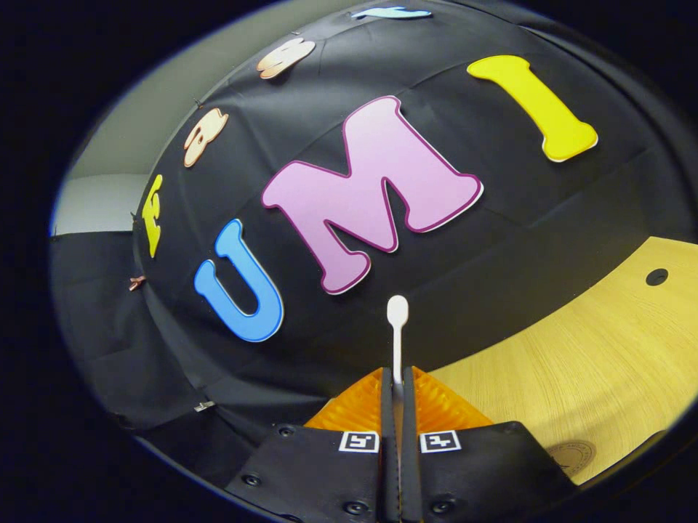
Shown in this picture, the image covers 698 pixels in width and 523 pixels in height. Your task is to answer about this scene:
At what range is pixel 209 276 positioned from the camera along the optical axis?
0.591 m

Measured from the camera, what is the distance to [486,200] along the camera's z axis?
35.0 cm

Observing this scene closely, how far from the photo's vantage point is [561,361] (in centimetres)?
21.7

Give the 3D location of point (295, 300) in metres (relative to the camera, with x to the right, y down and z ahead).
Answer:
(-0.126, 0.100, 0.527)

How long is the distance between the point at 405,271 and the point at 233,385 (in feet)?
2.486

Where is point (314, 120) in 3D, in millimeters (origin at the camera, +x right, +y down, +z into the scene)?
(-87, -334, 405)

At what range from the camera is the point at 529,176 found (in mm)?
306

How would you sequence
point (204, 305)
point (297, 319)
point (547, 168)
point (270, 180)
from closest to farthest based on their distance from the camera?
point (547, 168) < point (270, 180) < point (297, 319) < point (204, 305)

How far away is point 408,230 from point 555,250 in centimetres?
30.0

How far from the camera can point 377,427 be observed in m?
0.065

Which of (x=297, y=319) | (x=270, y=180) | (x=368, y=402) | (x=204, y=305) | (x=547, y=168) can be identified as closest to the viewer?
(x=368, y=402)

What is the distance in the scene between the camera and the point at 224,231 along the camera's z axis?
0.539 meters

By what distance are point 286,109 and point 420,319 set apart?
1.994 ft

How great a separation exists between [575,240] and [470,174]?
266mm

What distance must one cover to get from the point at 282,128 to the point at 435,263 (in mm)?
465

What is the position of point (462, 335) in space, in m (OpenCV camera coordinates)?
(0.235, 0.180, 0.427)

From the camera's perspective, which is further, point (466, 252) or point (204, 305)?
point (204, 305)

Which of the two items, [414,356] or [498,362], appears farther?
[414,356]

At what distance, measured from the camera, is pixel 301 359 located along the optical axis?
1.904 feet

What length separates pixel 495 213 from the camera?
13.79 inches

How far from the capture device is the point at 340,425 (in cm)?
6.8

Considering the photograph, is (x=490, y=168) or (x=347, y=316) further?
(x=347, y=316)

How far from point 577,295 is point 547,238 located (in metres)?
0.172
